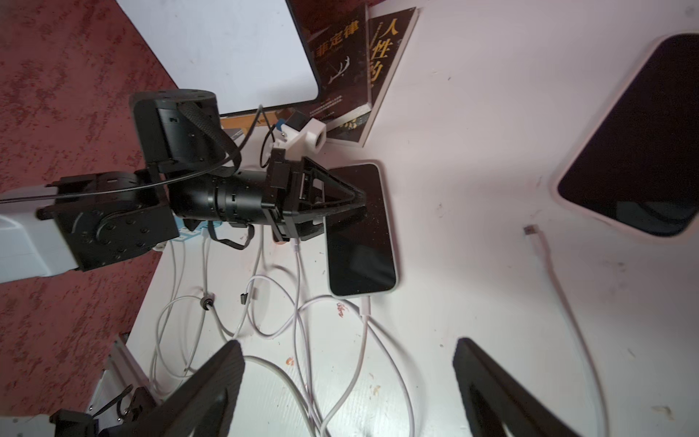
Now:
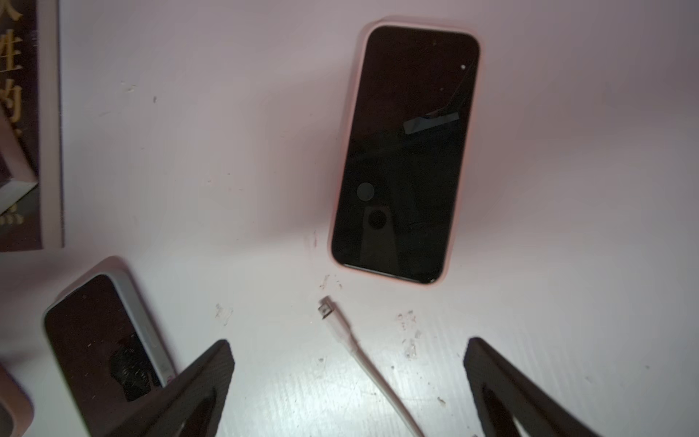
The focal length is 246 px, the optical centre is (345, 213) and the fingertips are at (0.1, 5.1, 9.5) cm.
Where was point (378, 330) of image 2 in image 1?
[574, 268]
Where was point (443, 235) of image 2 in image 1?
out of view
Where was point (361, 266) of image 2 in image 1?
[583, 207]
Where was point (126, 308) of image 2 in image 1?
[381, 184]
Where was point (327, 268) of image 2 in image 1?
[542, 205]
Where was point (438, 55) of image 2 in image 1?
out of view
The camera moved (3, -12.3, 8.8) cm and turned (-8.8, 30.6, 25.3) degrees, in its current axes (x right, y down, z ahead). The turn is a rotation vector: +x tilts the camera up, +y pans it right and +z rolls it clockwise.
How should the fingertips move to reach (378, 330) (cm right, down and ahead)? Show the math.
Match in image 1: (574, 268)
Lens distortion: small
With the camera's turn undone = (574, 268) rotated by (8.8, -30.6, -25.3) degrees = (396, 168)
Disparity in y = 168 - 330 = -162 px
Pixels from centre = 168 - 213 = -45 px
Depth = (focal length * move down - pixels from centre * move ahead) / disparity = (246 * (-12.3) - (-45) * 8.8) / (-162) = (-3025.8 - (-396)) / (-162) = -2629.8 / (-162) = 16.2 cm
Right of the camera: about 2.2 cm
Down from the camera: about 7.2 cm
Offset = (right, down, depth) - fingertips = (2.2, 7.2, 16.2) - (0.1, 5.1, 9.5) = (2.1, 2.1, 6.7) cm
Between the fingers? no
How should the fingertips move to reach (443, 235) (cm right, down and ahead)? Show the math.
Match in image 1: out of view, so can't triangulate
Depth by eye: about 14.8 cm
Right of the camera = (x - centre x) * depth / focal length = (443 - 345) * 14.8 / 246 = 5.9 cm
Down from the camera = (y - centre y) * depth / focal length = (235 - 213) * 14.8 / 246 = 1.3 cm
Offset = (right, down, depth) - fingertips = (5.9, 1.3, 14.8) - (0.1, 5.1, 9.5) = (5.8, -3.8, 5.3) cm
Between the fingers? no
